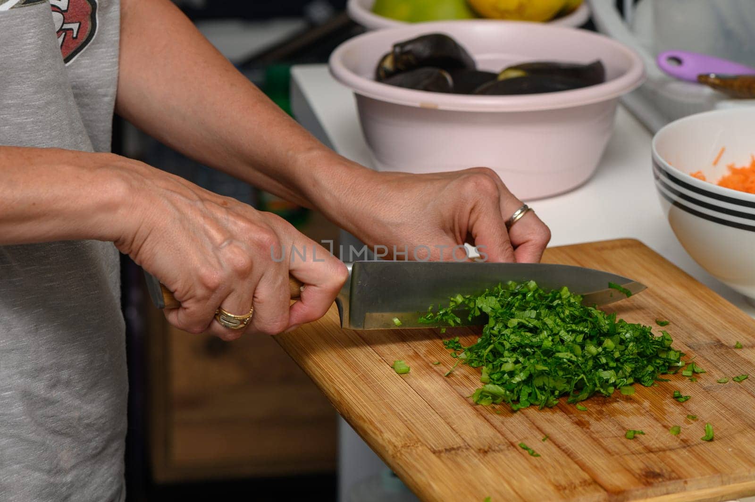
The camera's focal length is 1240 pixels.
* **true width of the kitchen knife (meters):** 0.044
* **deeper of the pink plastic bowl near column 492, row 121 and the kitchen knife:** pink plastic bowl
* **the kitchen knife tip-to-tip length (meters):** 0.350
